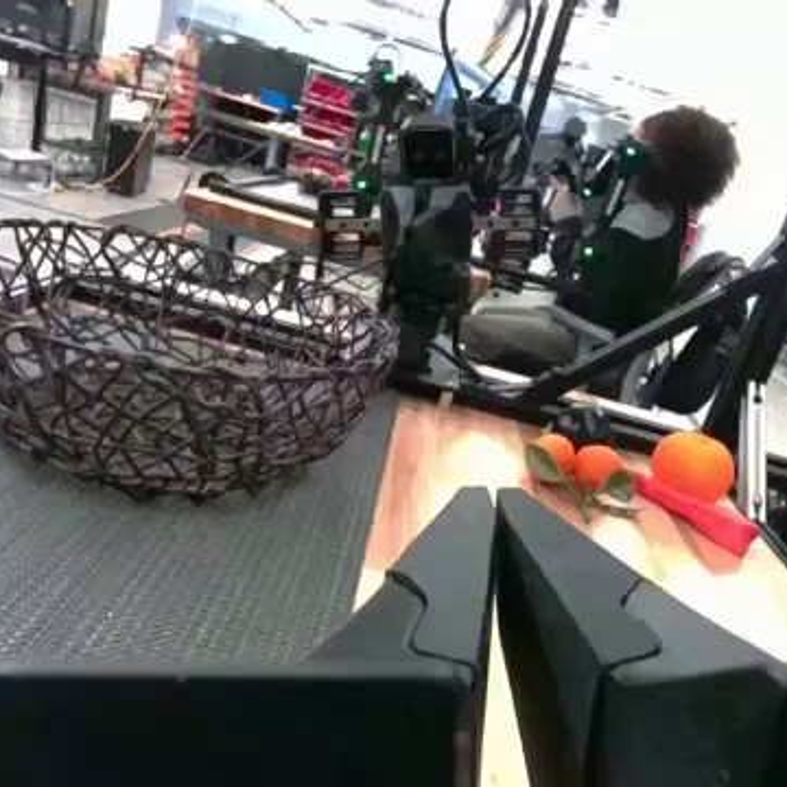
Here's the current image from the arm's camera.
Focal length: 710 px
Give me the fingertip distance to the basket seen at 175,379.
about 320 mm

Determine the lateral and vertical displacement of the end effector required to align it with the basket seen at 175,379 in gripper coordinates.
left: 156 mm; down: 67 mm

